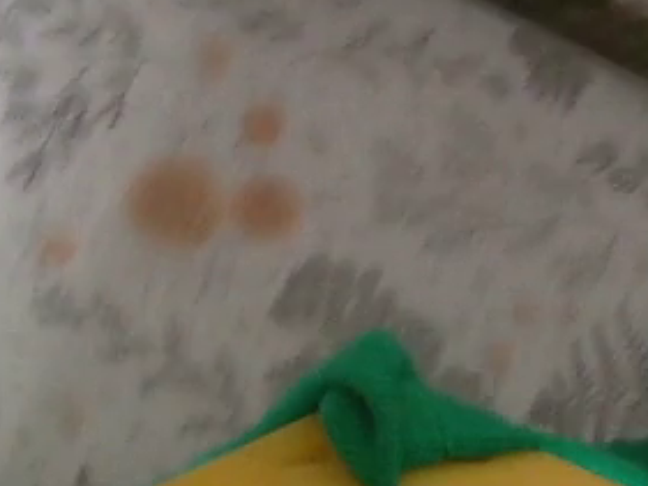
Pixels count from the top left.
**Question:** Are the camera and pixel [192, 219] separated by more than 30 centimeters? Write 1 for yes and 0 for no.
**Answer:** 1

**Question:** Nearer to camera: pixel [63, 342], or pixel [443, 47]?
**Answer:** Looks like pixel [63, 342].

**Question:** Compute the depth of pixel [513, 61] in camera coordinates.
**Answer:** Somewhere near 47.6 centimeters.

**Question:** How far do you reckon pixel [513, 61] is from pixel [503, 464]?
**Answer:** They're about 42.2 centimeters apart.

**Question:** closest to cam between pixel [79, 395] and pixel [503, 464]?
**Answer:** pixel [503, 464]

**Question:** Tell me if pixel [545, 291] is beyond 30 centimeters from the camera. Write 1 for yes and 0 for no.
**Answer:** 1

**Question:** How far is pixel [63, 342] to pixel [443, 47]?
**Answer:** It comes to 23.4 centimeters.

